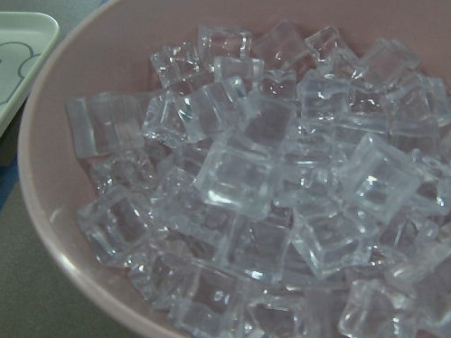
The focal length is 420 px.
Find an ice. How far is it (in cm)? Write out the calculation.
Position in the image: (105, 119)
Endpoints: (71, 129), (142, 117)
Size in the image = sqrt((142 - 71)^2 + (129 - 117)^2) = 72 px
True size ≈ 3.2 cm
Distance = focal length * true size / size in the image = 420 * 3.2 / 72 = 18.7 cm
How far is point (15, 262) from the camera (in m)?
0.21
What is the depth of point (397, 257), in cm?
15.6
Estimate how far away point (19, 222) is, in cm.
22.9
